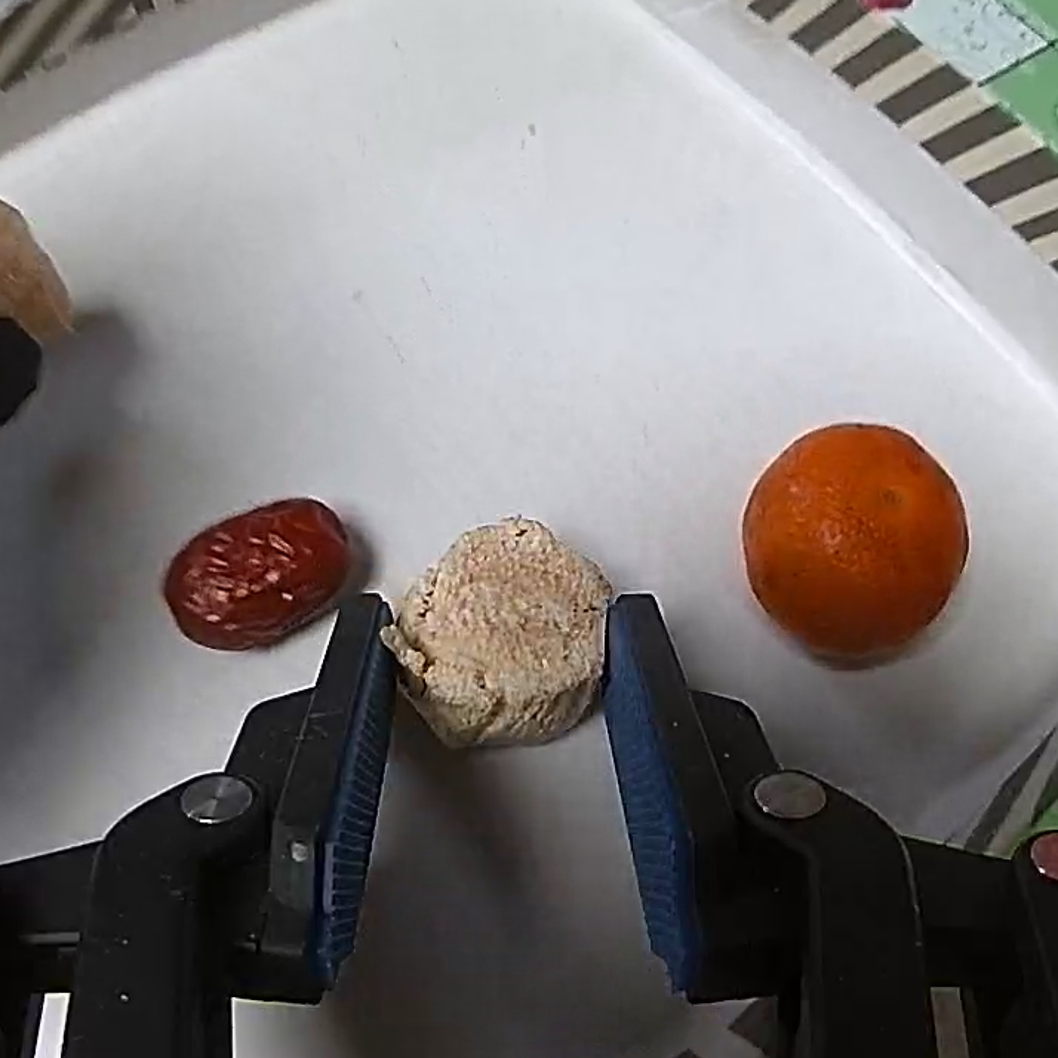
<question>Find the true width of the red date.</question>
<answer>20 mm.</answer>
<question>How much jaw opening does the pale crumbly puck require?
Options: 59 mm | 31 mm | 111 mm | 16 mm</question>
<answer>31 mm</answer>
<question>The pale crumbly puck is how far from the camera?
Options: 115 mm | 59 mm | 31 mm</question>
<answer>115 mm</answer>
<question>Find the depth of the red date.
Options: 125 mm | 437 mm | 233 mm</question>
<answer>125 mm</answer>
<question>If I drew a straight line from the orange at (854, 538) to the pale crumbly puck at (506, 646), how long would it be?
Options: 101 mm | 47 mm | 69 mm | 33 mm</question>
<answer>47 mm</answer>
